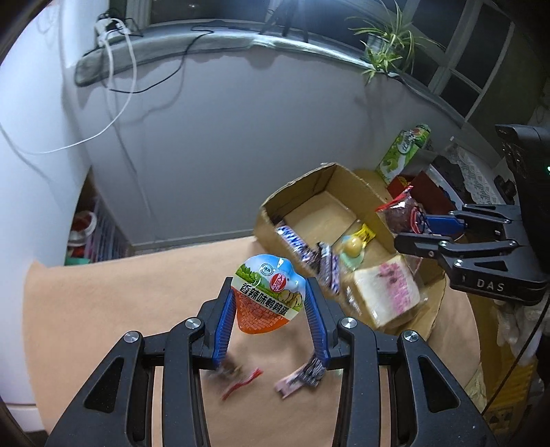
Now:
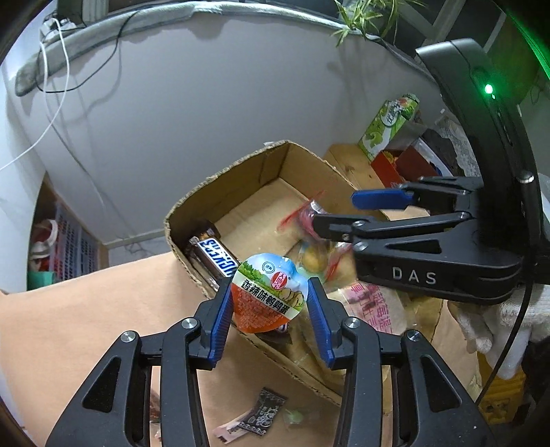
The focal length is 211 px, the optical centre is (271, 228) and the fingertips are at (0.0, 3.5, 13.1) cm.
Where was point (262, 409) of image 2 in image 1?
[317, 361]
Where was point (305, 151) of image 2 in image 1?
[347, 171]
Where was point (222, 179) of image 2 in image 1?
[295, 185]
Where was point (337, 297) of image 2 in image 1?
[371, 272]
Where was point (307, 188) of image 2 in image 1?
[345, 199]
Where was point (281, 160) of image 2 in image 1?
[329, 177]
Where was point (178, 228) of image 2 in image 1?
[269, 213]
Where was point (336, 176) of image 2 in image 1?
[368, 192]
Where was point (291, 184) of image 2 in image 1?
[333, 195]
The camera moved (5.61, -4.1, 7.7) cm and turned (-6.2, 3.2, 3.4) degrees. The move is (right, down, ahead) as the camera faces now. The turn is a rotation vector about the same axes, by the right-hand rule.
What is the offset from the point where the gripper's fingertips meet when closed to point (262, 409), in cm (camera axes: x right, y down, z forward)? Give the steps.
Same point in image 1: (317, 361)
Lens distortion: too large to triangulate
Depth by eye ≈ 13.8 cm
Right of the camera ≈ -0.7 cm
Down from the camera ≈ 16.4 cm
From the fingertips = (right, down, depth) − fingertips = (-0.7, 16.4, 13.8) − (0.0, 3.5, 13.1) = (-0.7, 12.9, 0.7) cm
Between the fingers? no
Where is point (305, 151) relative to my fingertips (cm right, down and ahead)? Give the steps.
Same point in image 1: (347, 171)
Lens distortion: too large to triangulate
Depth by eye ≈ 21.3 cm
Right of the camera ≈ 3.7 cm
Down from the camera ≈ -8.2 cm
From the fingertips = (right, down, depth) − fingertips = (3.7, -8.2, 21.3) − (0.0, 3.5, 13.1) = (3.7, -11.7, 8.2) cm
Between the fingers? no
